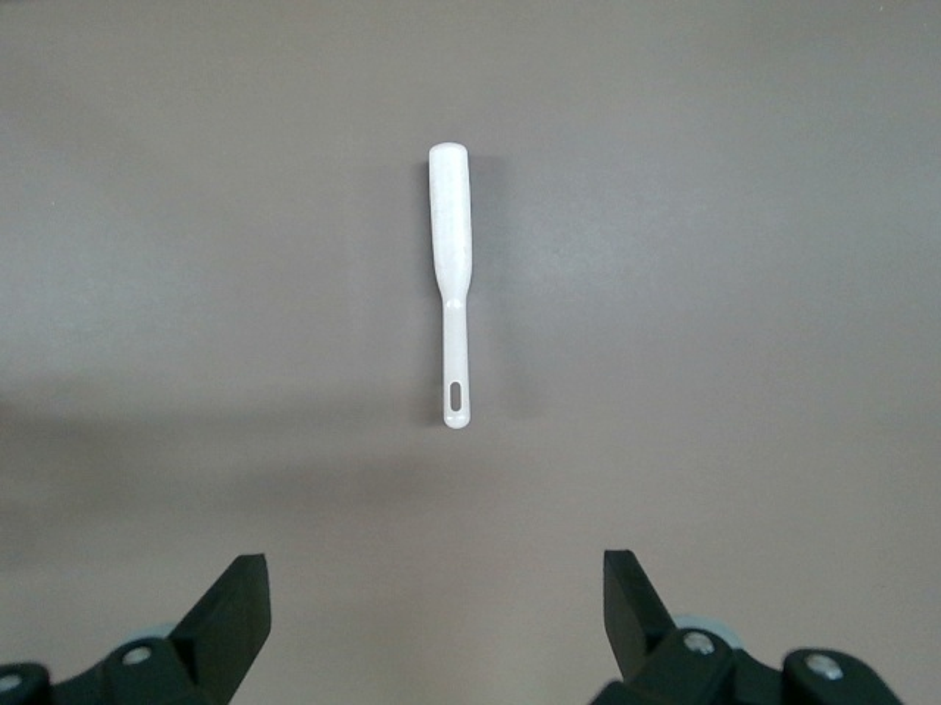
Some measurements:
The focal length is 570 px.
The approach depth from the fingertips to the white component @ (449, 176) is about 16.1 inches.
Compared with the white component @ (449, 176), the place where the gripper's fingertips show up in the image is lower.
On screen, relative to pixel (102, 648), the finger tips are higher.
